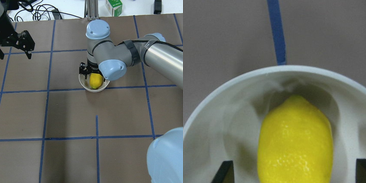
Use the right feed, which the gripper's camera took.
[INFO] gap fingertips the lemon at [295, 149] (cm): 3.1
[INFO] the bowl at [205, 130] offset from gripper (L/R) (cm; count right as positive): -6.4
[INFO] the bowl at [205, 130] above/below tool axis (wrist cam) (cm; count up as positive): +3.1
